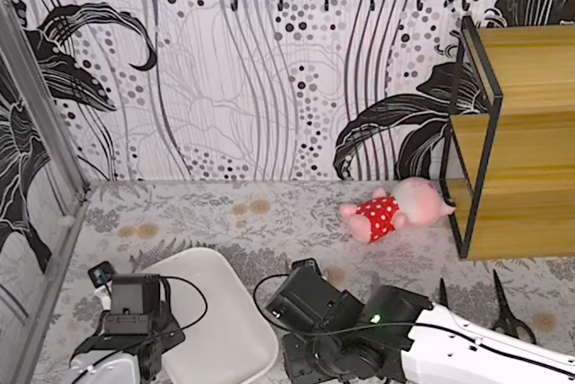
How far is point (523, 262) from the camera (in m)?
1.113
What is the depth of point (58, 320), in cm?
104.2
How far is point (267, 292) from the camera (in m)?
1.076
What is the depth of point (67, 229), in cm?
123.2
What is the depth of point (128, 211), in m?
1.206
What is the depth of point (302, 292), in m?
0.616
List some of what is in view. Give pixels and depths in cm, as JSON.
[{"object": "pink plush pig toy", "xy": [416, 201], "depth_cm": 111.8}]
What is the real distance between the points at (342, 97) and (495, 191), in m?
0.338
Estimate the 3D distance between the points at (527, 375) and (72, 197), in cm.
105.0
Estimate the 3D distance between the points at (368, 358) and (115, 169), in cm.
87.7
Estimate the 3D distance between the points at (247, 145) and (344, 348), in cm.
69.8
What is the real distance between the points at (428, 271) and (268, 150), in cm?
39.6
